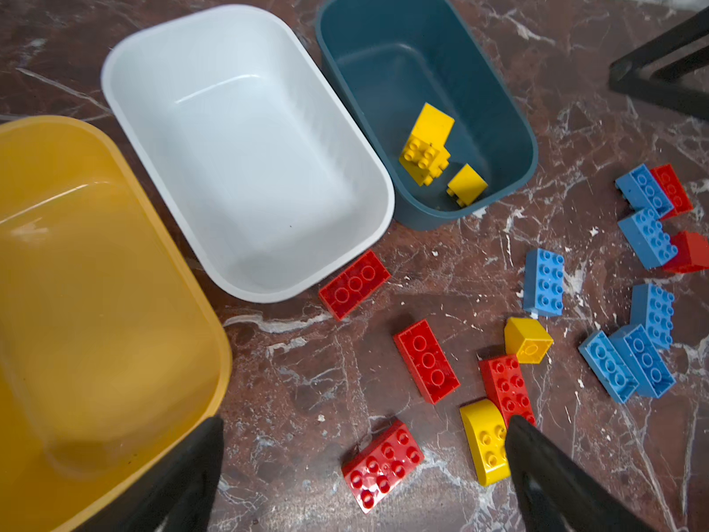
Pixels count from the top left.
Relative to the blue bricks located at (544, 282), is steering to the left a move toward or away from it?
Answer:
Away from
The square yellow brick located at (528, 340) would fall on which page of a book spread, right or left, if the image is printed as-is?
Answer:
Right
